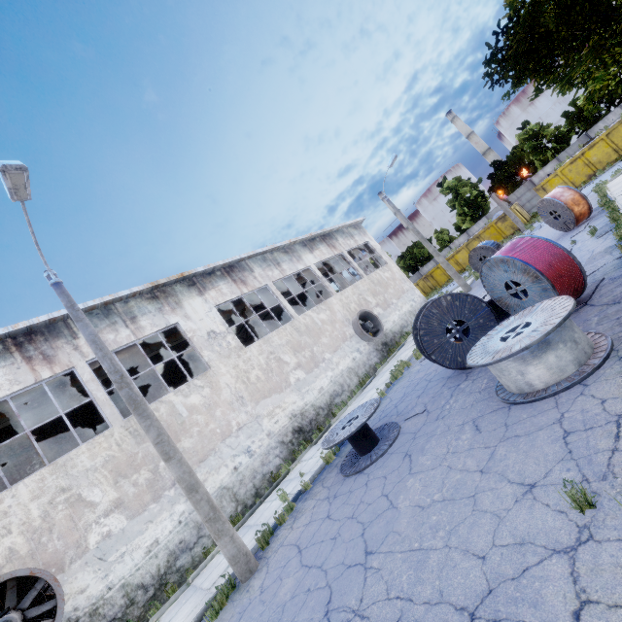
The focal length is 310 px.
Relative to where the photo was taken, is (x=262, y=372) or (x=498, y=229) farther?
(x=498, y=229)

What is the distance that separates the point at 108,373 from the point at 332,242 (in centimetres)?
1878

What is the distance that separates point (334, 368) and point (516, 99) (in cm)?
6708

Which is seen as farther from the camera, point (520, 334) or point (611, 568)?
point (520, 334)

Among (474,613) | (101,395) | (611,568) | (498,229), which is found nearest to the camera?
(611,568)

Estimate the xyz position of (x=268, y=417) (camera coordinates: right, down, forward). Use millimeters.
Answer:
(-1882, 4737, 13844)

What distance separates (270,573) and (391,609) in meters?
3.75

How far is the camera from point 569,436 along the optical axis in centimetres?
404

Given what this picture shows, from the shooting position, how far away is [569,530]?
119 inches

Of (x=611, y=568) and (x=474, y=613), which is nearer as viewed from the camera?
(x=611, y=568)

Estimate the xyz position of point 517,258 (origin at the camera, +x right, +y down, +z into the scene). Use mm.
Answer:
(4796, -1230, 7223)

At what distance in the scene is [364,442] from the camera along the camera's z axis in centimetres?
826

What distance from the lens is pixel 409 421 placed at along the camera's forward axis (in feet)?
27.2

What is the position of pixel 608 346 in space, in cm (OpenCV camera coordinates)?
(480, 57, 501)

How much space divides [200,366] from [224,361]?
20.1 m

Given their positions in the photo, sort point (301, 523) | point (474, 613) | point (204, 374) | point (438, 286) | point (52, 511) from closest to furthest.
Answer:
point (474, 613) → point (301, 523) → point (52, 511) → point (204, 374) → point (438, 286)

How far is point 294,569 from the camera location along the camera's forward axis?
5.88 m

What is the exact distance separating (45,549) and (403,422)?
10482 mm

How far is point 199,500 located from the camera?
23.3ft

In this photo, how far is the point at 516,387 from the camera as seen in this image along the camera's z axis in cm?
559

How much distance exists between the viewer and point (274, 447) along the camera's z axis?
522 inches

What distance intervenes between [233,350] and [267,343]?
6.16ft

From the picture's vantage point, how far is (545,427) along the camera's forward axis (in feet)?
14.8
